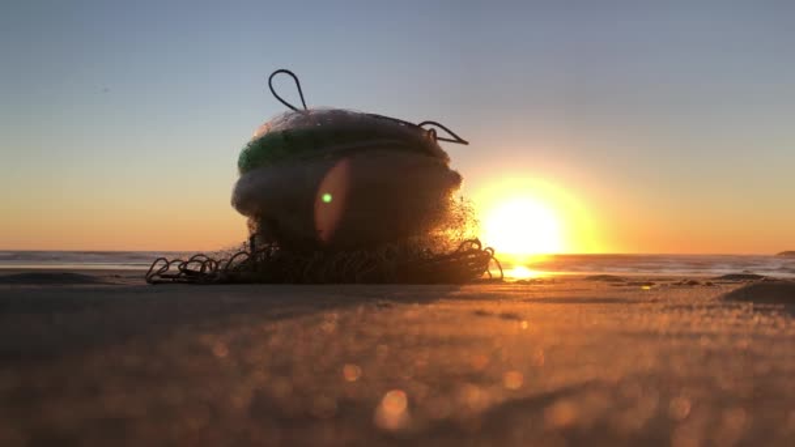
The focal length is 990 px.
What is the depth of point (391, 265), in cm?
103.4
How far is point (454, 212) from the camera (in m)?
1.173
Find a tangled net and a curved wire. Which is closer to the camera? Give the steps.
Tangled net: pixel (330, 267), depth: about 102.6 cm
Curved wire: pixel (446, 130), depth: about 119.9 cm
Depths: 102.6 < 119.9
Closer to the camera: tangled net
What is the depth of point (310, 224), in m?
1.066
